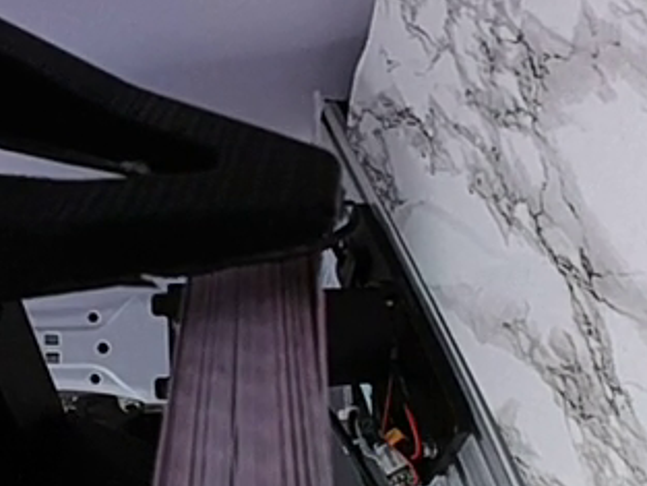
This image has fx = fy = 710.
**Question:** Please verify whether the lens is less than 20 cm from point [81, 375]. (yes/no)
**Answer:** no

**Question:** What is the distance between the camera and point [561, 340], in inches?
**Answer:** about 11.9 in

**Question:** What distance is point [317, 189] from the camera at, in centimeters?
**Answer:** about 8.6 cm

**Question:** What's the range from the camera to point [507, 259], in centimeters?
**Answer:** about 34.2 cm

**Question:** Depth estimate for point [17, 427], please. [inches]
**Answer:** about 5.6 in

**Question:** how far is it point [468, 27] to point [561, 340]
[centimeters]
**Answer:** about 17.5 cm

